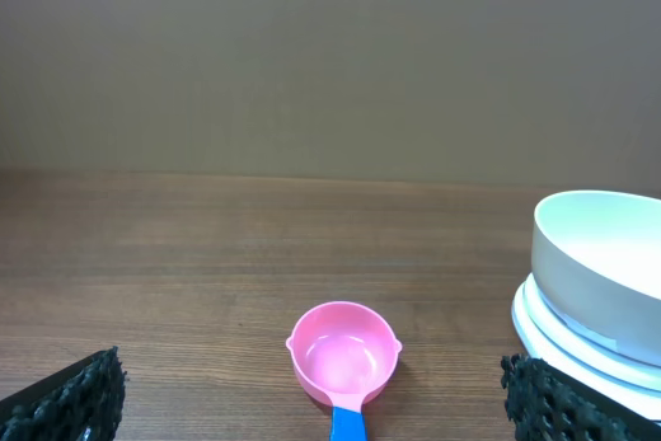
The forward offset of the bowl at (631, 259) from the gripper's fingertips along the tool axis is 9 inches.
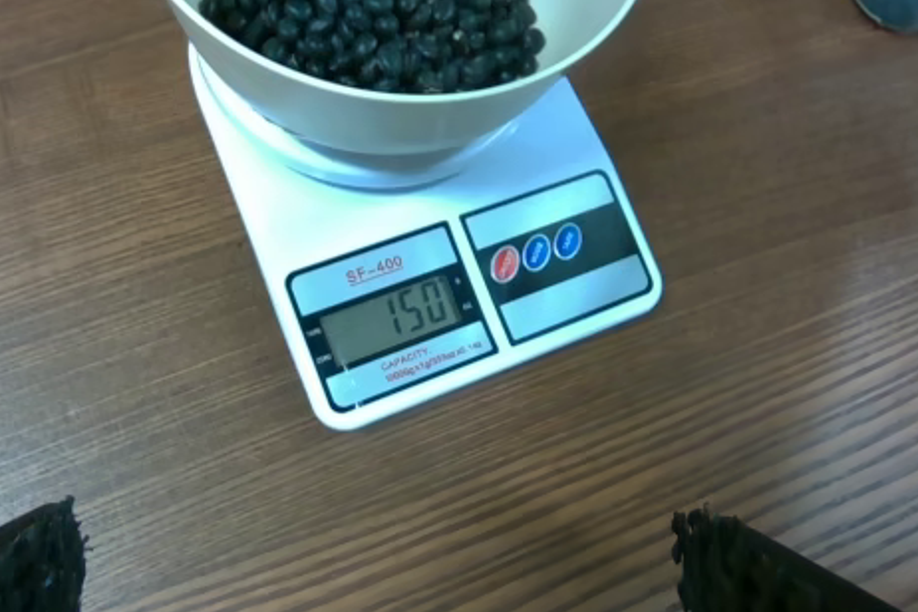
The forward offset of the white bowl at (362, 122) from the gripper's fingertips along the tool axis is 5 inches.
